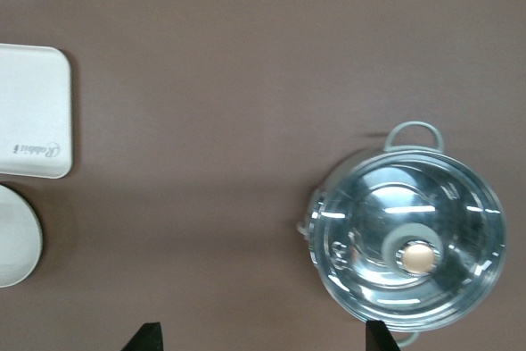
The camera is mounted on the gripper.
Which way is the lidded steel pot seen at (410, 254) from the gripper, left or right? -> Right
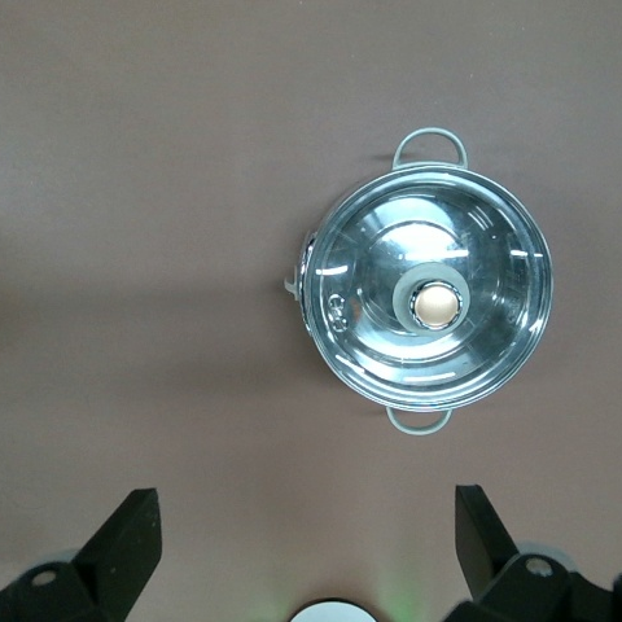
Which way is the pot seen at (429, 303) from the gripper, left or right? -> Right
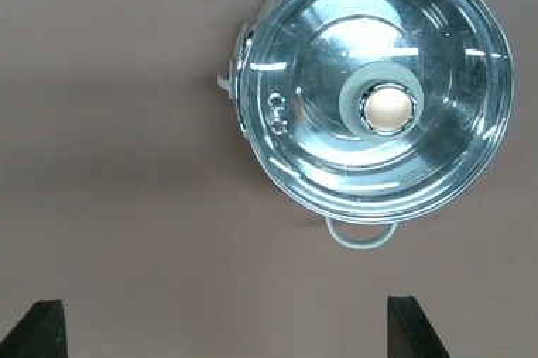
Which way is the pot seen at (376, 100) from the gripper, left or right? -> Right
